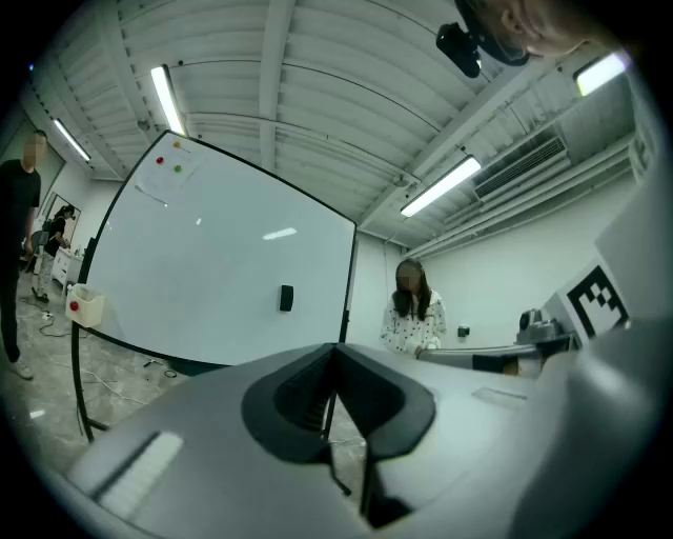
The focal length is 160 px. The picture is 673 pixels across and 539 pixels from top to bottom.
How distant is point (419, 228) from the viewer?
2.581 meters

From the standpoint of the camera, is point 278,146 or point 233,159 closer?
point 233,159

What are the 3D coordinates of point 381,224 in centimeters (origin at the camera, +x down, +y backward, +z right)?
(-78.3, -269.6, 77.6)

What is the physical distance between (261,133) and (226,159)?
1.235 meters

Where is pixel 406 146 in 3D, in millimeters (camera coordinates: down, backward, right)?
(-1281, -1344, 724)

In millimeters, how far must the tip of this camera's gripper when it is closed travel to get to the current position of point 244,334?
547

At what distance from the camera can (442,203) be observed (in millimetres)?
1911

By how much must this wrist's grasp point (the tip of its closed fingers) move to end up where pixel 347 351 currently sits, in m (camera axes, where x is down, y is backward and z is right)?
(0.000, 0.014, -0.001)

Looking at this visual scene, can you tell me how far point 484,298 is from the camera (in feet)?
5.449

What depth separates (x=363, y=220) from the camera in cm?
248.5

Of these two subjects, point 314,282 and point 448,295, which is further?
point 448,295

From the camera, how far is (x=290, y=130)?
1311 mm

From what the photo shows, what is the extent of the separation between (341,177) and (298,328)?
195.9 cm

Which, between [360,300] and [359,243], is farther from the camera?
[359,243]

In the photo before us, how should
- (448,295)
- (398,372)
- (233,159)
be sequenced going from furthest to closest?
(448,295), (233,159), (398,372)

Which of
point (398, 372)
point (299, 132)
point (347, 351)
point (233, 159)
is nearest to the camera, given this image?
point (398, 372)

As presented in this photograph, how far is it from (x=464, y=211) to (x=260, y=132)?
9.008 ft

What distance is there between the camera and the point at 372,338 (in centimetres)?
232.2

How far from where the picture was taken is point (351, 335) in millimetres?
2210

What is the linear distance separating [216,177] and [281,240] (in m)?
0.368

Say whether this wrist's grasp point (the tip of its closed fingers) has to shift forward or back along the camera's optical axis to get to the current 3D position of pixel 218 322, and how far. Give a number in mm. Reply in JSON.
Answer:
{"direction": "forward", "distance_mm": 338}

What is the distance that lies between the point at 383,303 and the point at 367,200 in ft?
5.451

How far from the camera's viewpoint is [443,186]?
4.576 feet

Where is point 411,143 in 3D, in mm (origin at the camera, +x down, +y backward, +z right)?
(-1289, -1293, 764)

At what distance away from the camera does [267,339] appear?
549 millimetres

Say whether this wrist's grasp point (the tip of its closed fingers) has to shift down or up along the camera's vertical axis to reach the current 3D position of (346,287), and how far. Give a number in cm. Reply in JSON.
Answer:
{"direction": "down", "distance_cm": 4.6}

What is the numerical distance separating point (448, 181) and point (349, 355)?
193.2 cm
